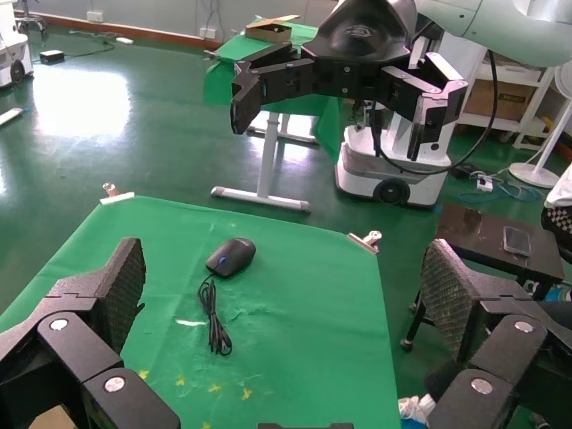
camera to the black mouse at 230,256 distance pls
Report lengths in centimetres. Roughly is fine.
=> Somewhere near 82 cm.
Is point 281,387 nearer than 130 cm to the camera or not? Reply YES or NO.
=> YES
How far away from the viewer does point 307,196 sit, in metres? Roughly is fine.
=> Roughly 2.61 m from the viewpoint.
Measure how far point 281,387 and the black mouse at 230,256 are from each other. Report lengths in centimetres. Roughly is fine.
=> 28 cm
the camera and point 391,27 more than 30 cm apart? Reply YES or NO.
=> YES
